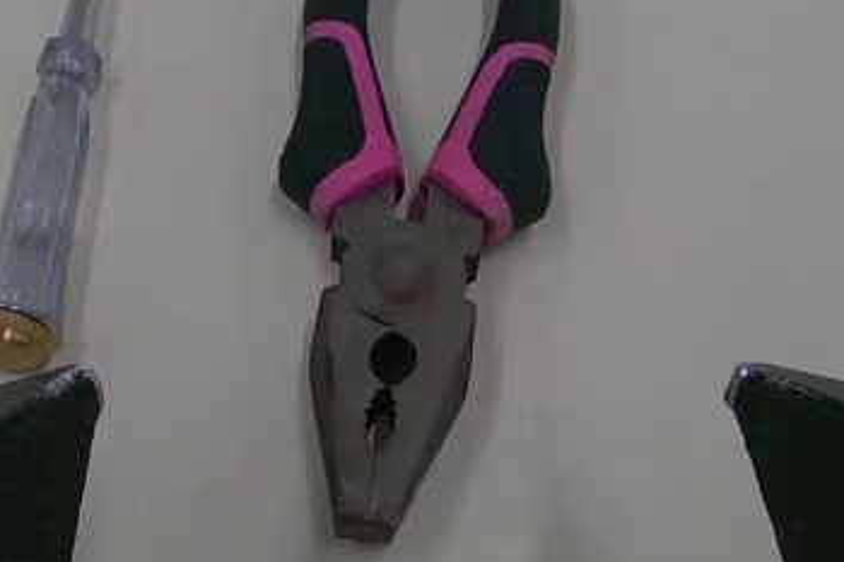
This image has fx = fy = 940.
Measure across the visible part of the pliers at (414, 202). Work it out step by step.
Actual span ≈ 4.7 cm
Endpoints: (279, 186), (538, 217)
Span in pixels = √((538 - 279)² + (217 - 186)²) = 261 px
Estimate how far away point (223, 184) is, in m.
0.180
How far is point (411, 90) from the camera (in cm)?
19.2
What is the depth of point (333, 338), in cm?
15.2
